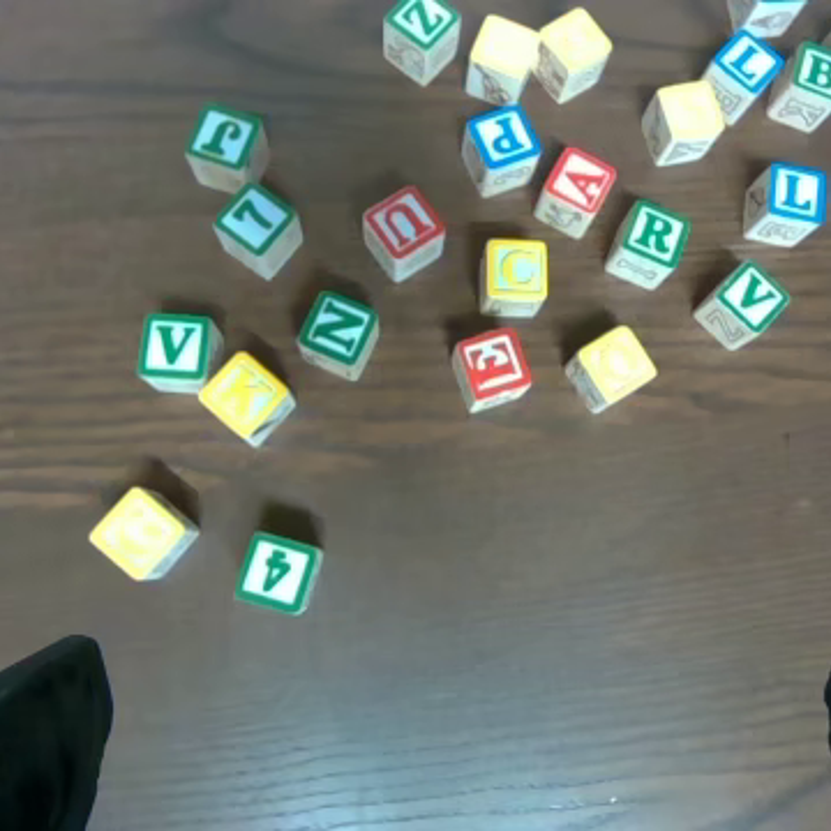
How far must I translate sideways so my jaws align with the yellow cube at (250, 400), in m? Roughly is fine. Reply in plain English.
The side offset from the fingertips to the yellow cube at (250, 400) works out to 0.10 meters left.
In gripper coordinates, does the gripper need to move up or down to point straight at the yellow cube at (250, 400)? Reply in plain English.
To aim directly at the yellow cube at (250, 400), the end effector must shift, in its own frame, down.
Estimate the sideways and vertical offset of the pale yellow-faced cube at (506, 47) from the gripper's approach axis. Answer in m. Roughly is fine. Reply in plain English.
In the gripper's own frame, pointing the fingers straight at the pale yellow-faced cube at (506, 47) calls for a shift of 0.02 meters right and 0.07 meters up.
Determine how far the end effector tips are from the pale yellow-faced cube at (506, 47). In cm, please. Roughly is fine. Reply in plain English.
The gap between the jaw tips and the pale yellow-faced cube at (506, 47) is about 37 centimeters.
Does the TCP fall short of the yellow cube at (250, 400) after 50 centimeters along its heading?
no
